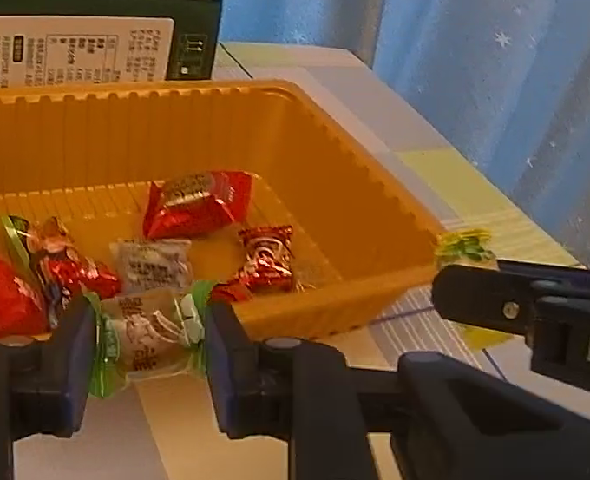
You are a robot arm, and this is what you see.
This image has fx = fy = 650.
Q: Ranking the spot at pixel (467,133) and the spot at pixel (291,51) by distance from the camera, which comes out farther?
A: spot at pixel (467,133)
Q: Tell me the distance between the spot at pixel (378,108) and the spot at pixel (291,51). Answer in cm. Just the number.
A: 13.2
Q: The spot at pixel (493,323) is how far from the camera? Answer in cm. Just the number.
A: 20.2
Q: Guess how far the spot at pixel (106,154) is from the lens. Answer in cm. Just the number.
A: 41.4
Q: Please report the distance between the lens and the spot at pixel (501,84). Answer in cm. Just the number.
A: 85.9
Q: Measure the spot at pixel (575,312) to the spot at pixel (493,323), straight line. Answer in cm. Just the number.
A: 5.3
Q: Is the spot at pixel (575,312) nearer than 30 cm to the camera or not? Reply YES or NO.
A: YES.
